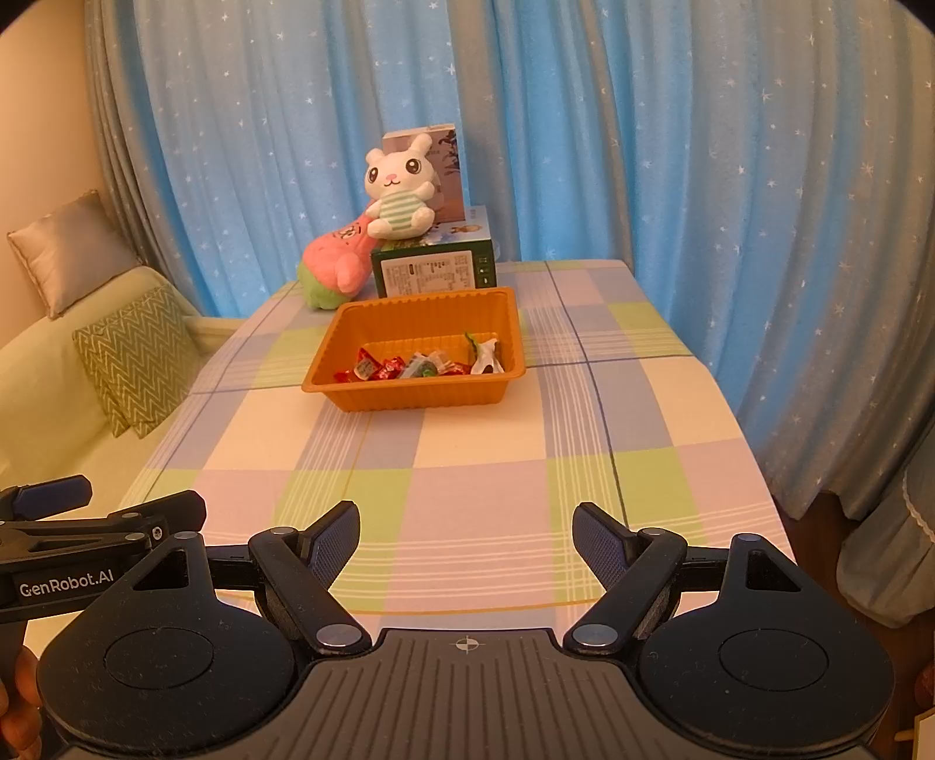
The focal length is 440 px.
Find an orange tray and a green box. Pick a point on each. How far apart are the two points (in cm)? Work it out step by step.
Orange tray: at (426, 323), depth ≈ 66.5 cm
Green box: at (453, 257), depth ≈ 69.0 cm
Gap across the image ≈ 12.2 cm
Depth gap = 69.0 − 66.5 = 2.5 cm
Straight-line distance = √(gap across the image² + depth gap²) = √(12.2² + 2.5²) = 12.5 cm
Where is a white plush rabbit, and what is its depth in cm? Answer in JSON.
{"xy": [401, 178], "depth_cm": 65.1}
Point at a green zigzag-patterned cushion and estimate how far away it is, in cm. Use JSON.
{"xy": [141, 360], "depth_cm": 110.1}
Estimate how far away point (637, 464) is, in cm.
44.4
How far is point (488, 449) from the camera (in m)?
0.49
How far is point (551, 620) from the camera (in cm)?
32.5
